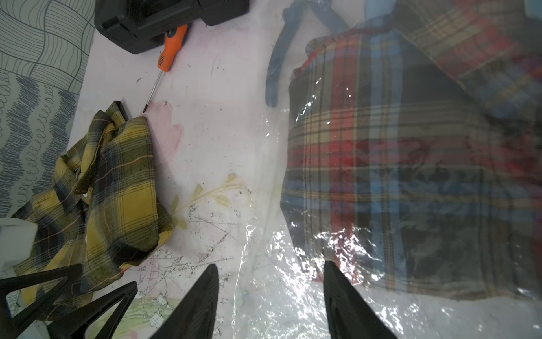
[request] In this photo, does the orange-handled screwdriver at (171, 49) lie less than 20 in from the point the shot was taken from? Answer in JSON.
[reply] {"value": true}
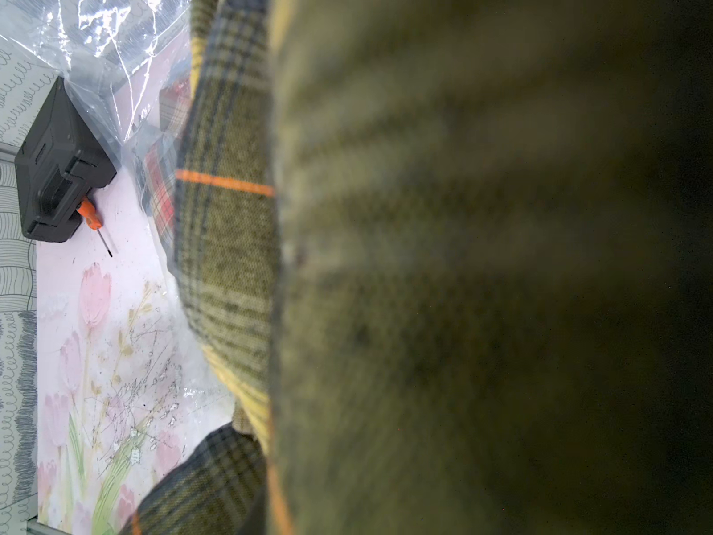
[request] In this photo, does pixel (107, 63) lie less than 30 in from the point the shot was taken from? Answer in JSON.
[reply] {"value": true}
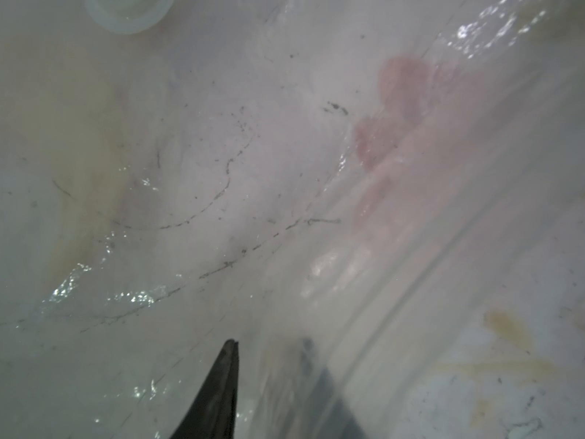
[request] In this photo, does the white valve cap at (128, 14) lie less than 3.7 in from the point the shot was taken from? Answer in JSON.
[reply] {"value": false}
